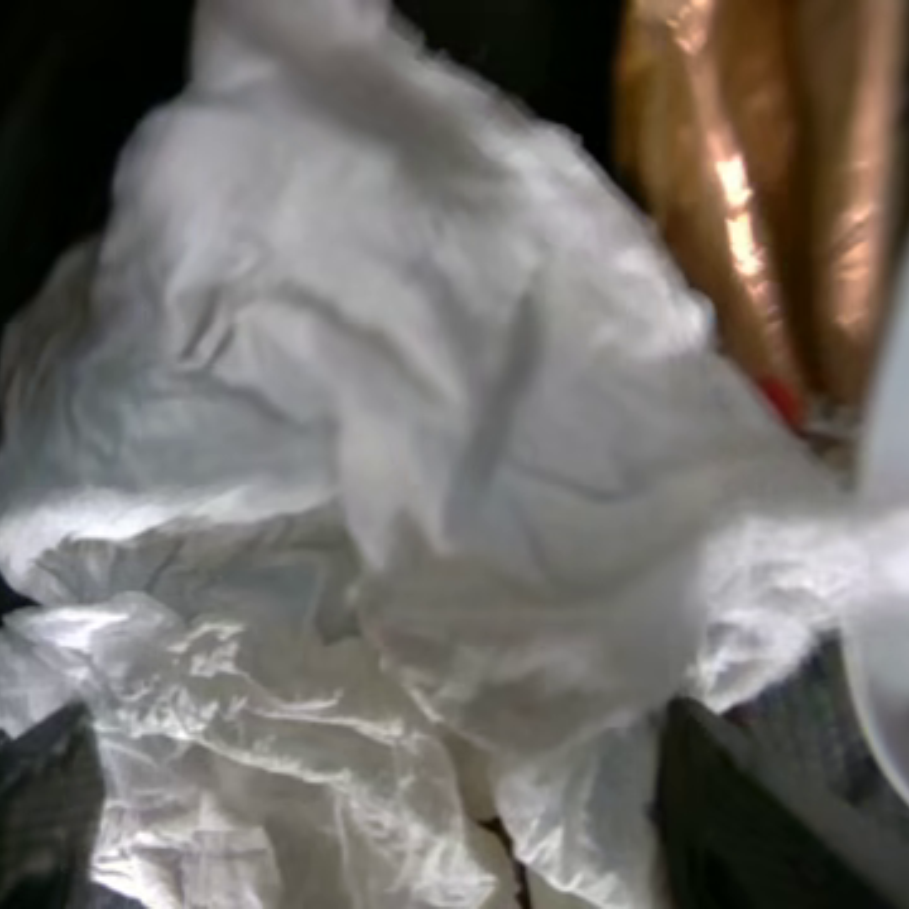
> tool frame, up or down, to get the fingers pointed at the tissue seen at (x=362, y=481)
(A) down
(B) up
B
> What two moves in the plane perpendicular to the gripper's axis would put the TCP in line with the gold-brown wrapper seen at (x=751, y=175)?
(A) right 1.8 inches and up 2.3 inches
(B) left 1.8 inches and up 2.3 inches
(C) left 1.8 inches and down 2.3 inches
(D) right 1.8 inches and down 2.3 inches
A
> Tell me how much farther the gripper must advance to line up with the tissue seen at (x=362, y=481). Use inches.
0.6 inches
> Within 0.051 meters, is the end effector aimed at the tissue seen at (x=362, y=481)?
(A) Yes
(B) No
A
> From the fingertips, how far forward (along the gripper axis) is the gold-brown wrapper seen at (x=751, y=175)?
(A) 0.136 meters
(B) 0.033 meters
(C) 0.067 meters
B
